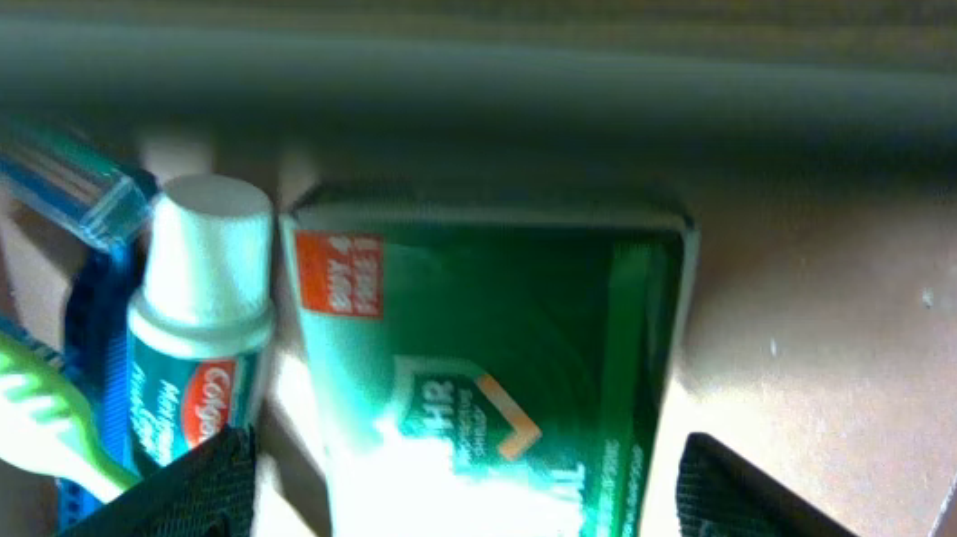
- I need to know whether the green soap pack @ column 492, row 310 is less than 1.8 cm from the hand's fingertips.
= No.
